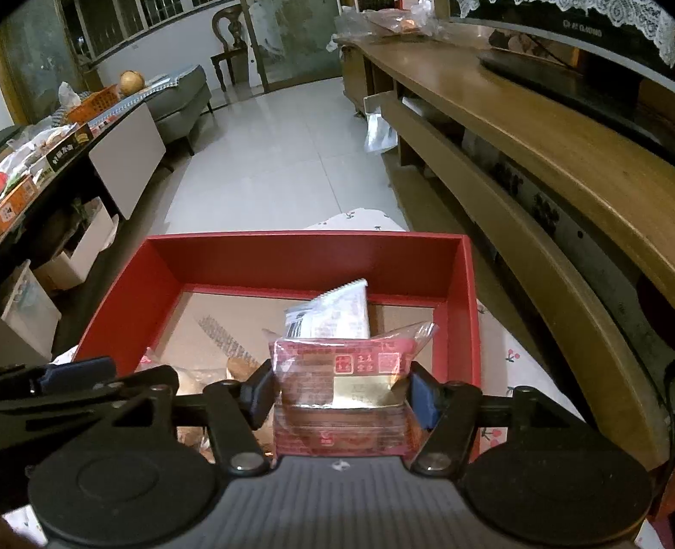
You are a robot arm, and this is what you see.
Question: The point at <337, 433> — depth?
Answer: 11.3 cm

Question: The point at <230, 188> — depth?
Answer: 106.6 cm

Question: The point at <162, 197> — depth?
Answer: 114.4 cm

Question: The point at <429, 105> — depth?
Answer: 46.0 cm

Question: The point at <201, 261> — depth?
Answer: 27.6 cm

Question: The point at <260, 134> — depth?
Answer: 140.9 cm

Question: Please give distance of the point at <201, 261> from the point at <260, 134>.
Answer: 133.5 cm

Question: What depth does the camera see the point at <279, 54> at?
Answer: 203.0 cm

